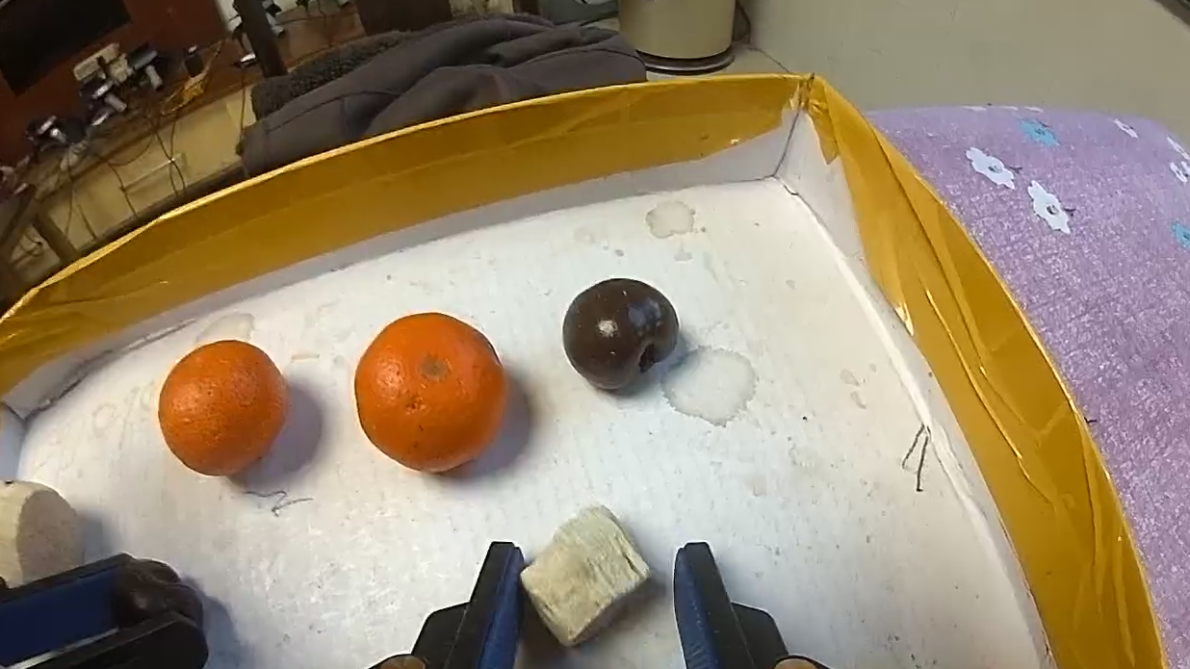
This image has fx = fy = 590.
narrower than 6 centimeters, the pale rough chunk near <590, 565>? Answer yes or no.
yes
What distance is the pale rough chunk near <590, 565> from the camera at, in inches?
approximately 4.4 inches
